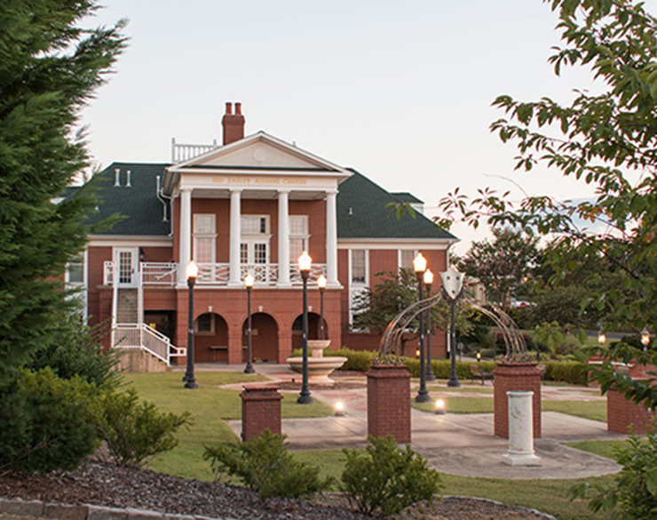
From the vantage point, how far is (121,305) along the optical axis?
3538 centimetres

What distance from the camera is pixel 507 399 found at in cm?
1341

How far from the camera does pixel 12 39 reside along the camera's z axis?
657 centimetres

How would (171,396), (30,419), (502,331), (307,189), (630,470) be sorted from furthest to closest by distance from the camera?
(307,189) > (171,396) > (502,331) > (30,419) > (630,470)

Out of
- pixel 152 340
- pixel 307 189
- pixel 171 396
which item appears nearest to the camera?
pixel 171 396

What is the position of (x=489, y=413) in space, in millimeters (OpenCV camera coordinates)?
(3920, 3736, 17547)

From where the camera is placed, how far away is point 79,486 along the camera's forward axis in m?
7.07

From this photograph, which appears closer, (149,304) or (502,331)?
(502,331)

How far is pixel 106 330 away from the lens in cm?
1486

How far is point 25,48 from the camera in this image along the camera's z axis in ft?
23.0

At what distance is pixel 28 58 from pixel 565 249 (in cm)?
534

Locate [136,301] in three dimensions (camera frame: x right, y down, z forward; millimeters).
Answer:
(-9535, 2070, 35781)

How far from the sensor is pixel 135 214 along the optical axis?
138 ft

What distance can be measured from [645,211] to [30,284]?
5.27 metres

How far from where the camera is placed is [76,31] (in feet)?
25.4

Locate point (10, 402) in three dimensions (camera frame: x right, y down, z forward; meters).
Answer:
(-3.12, 1.39, 7.08)

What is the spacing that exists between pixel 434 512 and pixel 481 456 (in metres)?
4.39

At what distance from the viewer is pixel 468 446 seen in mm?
12805

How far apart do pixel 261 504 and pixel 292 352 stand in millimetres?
28296

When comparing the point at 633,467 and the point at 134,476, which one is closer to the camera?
the point at 633,467

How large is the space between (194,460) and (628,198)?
7.82 m

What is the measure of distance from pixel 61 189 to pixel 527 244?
62.6m

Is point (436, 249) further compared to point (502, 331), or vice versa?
point (436, 249)
